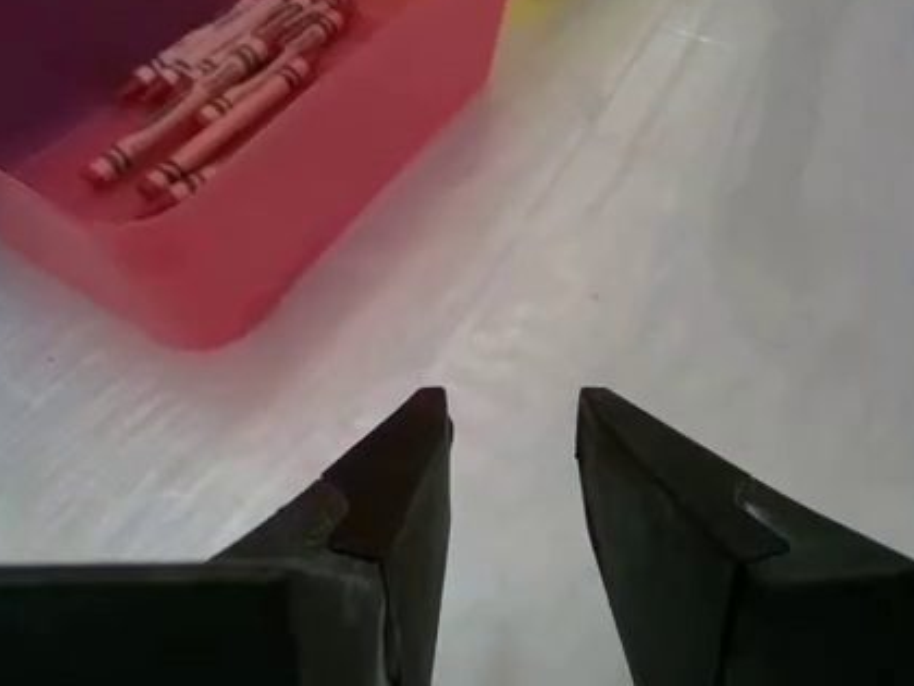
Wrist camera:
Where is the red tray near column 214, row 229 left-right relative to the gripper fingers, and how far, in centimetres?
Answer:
6.6 centimetres left.
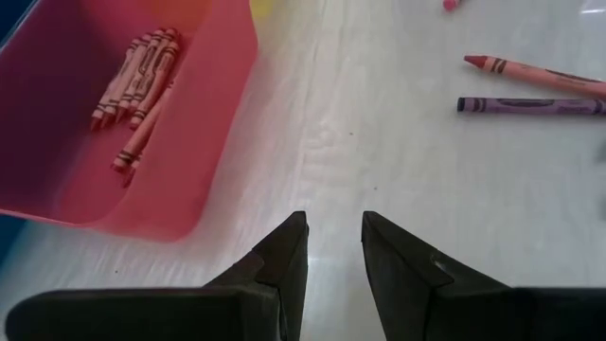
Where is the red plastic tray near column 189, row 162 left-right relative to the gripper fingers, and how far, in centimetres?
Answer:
7.3 centimetres left.
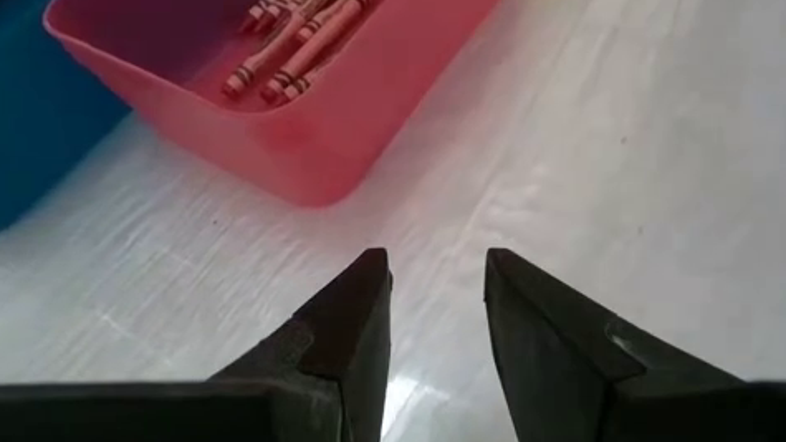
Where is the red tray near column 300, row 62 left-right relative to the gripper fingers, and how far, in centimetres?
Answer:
5.1 centimetres left.
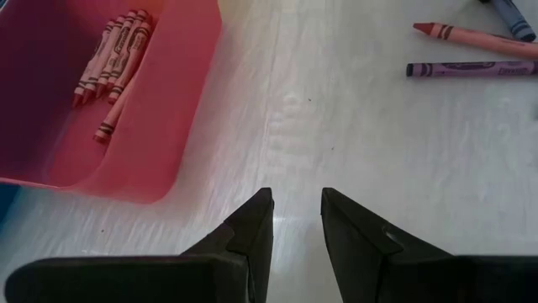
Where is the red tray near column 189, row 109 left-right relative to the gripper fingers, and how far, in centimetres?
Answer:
6.8 centimetres left.
